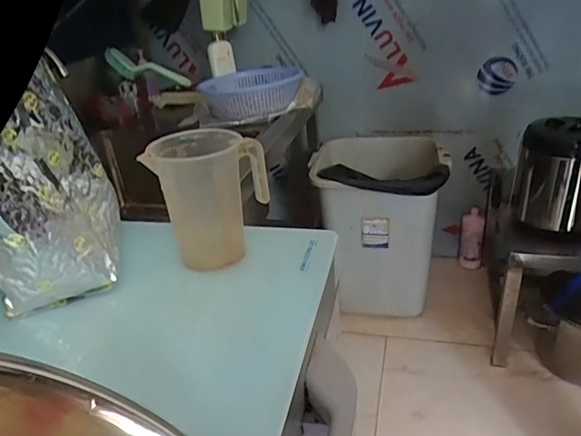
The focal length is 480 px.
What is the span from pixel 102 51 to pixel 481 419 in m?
1.437

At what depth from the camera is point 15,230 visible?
0.411 meters

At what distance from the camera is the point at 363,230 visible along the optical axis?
4.706 ft

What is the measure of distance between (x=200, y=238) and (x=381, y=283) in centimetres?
114.3

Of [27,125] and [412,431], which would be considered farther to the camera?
[412,431]

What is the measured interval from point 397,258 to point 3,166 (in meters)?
1.238

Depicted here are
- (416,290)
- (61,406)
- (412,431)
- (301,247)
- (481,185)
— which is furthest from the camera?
(481,185)

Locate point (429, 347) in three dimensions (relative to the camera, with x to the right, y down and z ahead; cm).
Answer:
(43.0, 40.1, 149.4)

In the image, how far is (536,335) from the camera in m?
1.380

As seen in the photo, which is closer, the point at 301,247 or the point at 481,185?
the point at 301,247

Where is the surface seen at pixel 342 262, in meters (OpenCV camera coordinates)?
(0.164, 0.139, 1.524)

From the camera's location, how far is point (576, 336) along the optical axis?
132.8 centimetres

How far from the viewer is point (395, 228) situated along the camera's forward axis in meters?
1.415

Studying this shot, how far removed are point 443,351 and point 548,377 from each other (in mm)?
289

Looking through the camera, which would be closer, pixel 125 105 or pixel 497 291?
pixel 125 105

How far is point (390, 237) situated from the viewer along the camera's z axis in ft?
4.726

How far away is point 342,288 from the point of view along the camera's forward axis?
1.563 metres

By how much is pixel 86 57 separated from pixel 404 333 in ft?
4.076

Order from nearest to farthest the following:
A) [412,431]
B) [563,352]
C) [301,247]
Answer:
[301,247], [412,431], [563,352]

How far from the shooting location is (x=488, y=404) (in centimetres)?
132.4

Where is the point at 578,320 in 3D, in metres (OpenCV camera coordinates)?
(0.753, 0.269, 1.266)

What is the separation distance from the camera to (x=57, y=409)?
219 millimetres

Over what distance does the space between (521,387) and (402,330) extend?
365 mm
